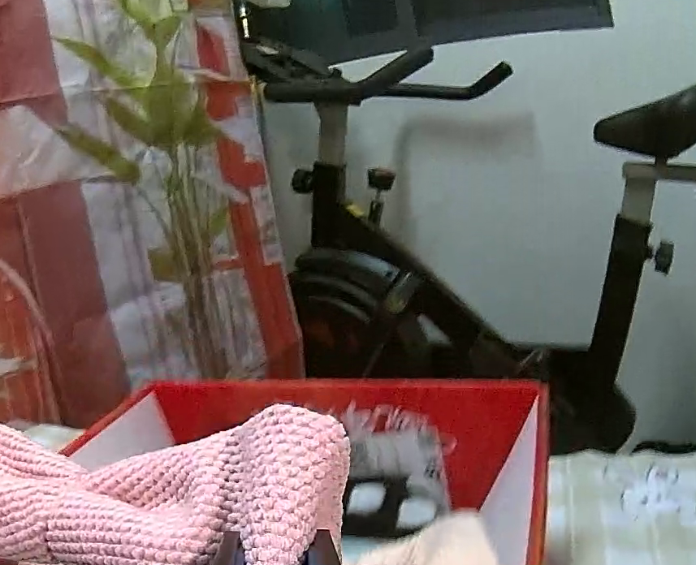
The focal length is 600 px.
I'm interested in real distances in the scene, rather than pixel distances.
Straight-line distance, the spot at (284, 279) to the spot at (577, 97): 0.716 meters.
From where the picture was taken, the spot at (252, 55) is about 1.115 meters away.
Taking depth into account, the spot at (585, 47) and the spot at (538, 259) are 0.476 meters apart.
The spot at (284, 279) appears at a camera distance of 1.162 meters.
Comparing how far the spot at (499, 191) and the spot at (585, 47) are from the camera, the farther is the spot at (499, 191).
